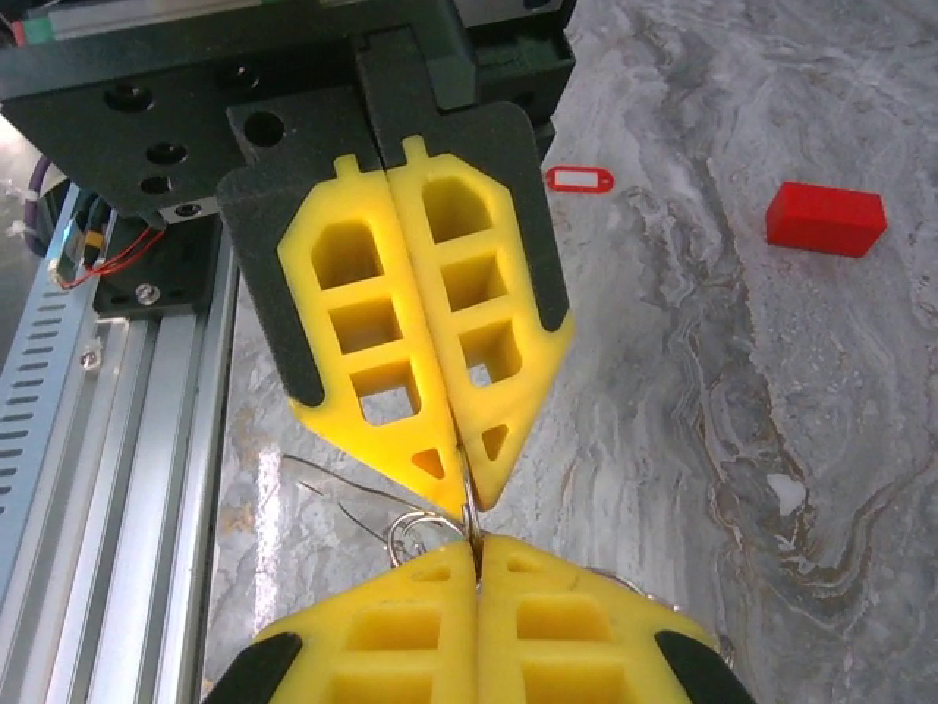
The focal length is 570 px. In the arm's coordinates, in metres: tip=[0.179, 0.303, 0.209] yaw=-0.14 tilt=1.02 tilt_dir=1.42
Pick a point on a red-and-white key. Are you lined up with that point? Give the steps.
Red-and-white key: at (579, 178)
Spot straight below the gripper: (471, 669)
Offset right in the picture ≈ 0.082 m
Offset up in the picture ≈ 0.309 m
Picture right, in the arm's axes = (cos(yaw), sin(yaw)) = (cos(-0.14), sin(-0.14)) = (0.990, -0.140)
Picture up, in the arm's axes = (-sin(yaw), cos(yaw)) = (0.140, 0.990)
Move = offset right · picture right + offset up · picture up = 0.082 · (0.990, -0.140) + 0.309 · (0.140, 0.990) = (0.124, 0.294) m
Goal = tip + move = (0.179, 0.303) + (0.124, 0.294) = (0.303, 0.597) m
Length of the move = √(0.124² + 0.294²) = 0.319 m
Lined up (within 0.02 m)? 0.319 ≥ 0.02, so no
